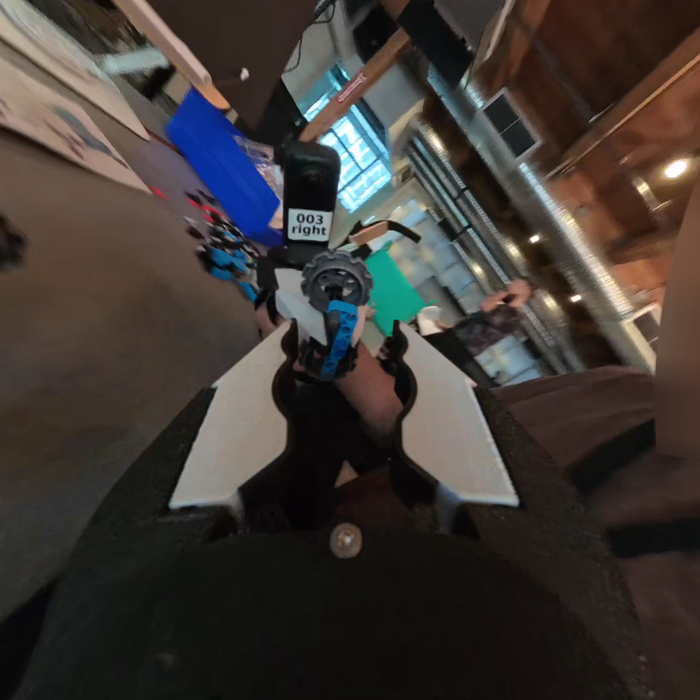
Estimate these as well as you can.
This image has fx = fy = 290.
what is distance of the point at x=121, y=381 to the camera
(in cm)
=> 19.0 centimetres
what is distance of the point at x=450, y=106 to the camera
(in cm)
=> 337.4 centimetres
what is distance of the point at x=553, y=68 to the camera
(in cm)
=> 233.2 centimetres
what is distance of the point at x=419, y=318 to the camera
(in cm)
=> 189.9 centimetres
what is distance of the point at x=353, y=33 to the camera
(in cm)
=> 461.0 centimetres
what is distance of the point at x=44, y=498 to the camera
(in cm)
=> 12.8 centimetres
